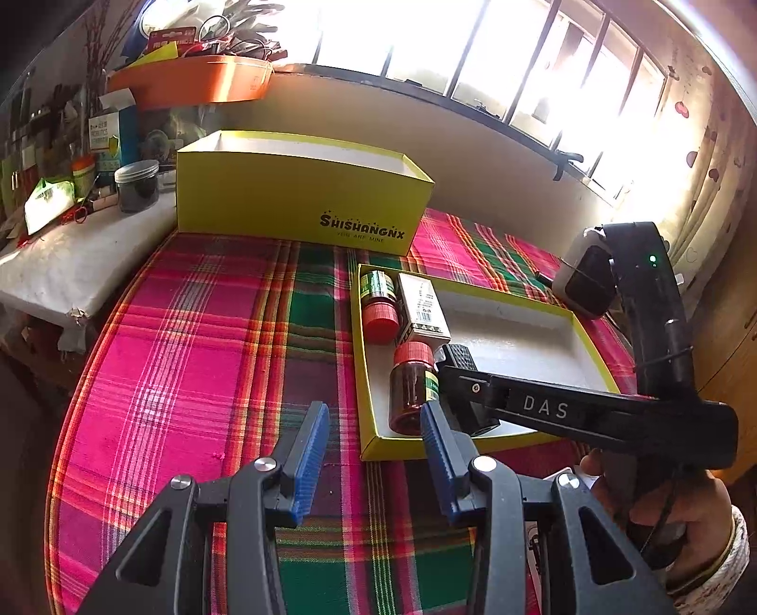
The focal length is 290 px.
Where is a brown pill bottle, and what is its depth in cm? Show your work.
Position in the image: (414, 385)
Opposite edges: (390, 388), (438, 389)
Size in pixels = sqrt((438 - 390)^2 + (389 - 388)^2) = 48 px
Physical size ≈ 2.9 cm
Distance = focal length * physical size / size in pixels = 290 * 2.9 / 48 = 17.5 cm
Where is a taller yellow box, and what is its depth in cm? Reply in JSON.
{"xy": [261, 184], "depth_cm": 24.2}
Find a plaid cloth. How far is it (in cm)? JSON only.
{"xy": [216, 349], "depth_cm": 18.0}
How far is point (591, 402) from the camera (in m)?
0.08
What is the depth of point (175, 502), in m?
0.05
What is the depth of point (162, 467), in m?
0.12
